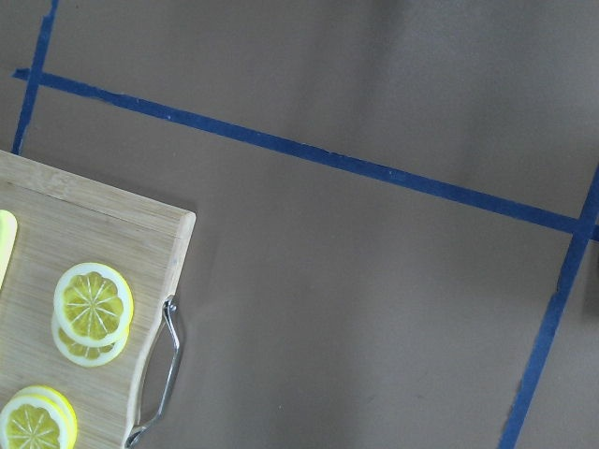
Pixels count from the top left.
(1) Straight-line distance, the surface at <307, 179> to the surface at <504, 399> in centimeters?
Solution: 20 cm
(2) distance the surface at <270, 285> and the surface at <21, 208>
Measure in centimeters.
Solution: 19 cm
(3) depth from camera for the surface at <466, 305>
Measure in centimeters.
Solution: 29 cm
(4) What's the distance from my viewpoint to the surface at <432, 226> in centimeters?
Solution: 29 cm
